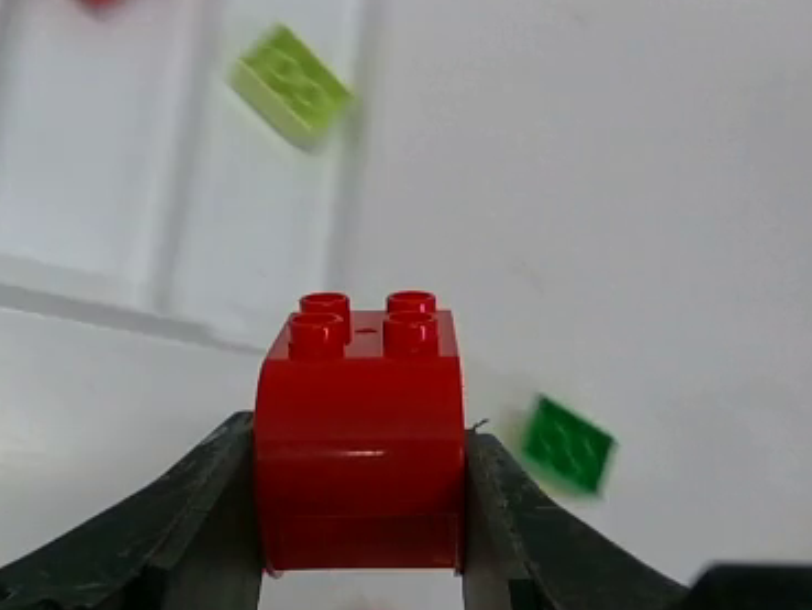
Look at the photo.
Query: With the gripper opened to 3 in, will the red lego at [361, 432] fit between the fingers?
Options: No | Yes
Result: Yes
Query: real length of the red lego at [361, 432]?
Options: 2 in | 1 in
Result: 2 in
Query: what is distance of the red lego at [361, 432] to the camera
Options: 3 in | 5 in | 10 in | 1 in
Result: 5 in
